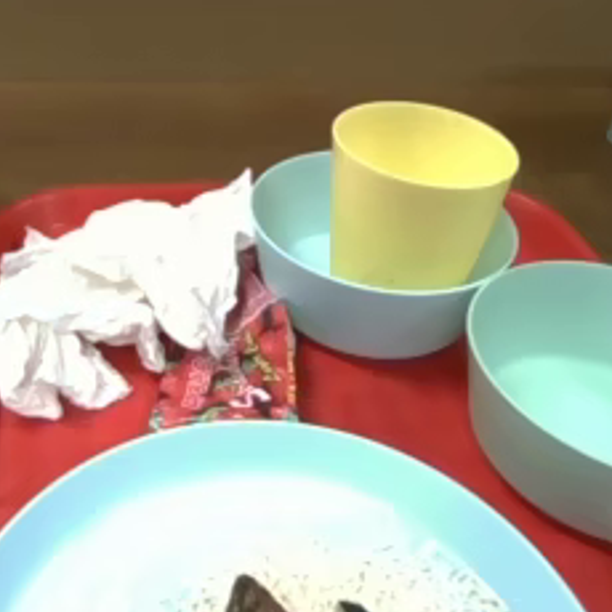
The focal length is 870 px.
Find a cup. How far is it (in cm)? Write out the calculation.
Location: (440, 219)
Edges: (335, 194), (505, 197)
Apparent size = sqrt((505 - 335)^2 + (197 - 194)^2) = 170 px
Real size: about 6.7 cm
Distance from the camera = focal length * real size / apparent size = 870 * 6.7 / 170 = 34.3 cm
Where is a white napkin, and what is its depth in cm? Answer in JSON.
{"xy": [137, 275], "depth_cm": 36.5}
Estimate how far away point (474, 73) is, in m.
0.665
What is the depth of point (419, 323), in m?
0.350
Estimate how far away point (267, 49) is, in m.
0.629
